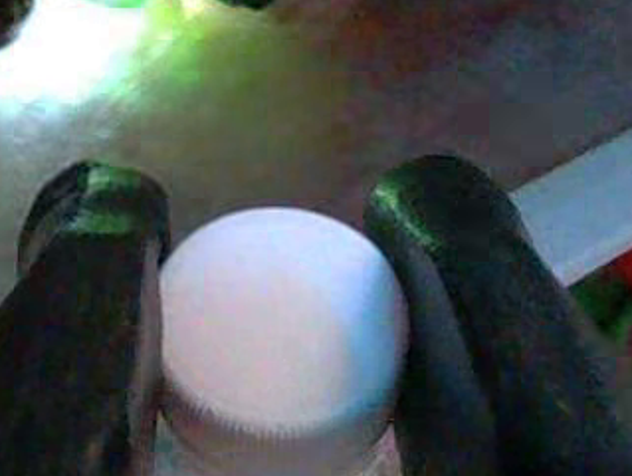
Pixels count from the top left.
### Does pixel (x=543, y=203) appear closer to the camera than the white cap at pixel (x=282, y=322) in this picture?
no

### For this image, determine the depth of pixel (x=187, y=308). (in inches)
approx. 3.2 in

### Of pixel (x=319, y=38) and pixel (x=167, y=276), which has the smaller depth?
pixel (x=167, y=276)

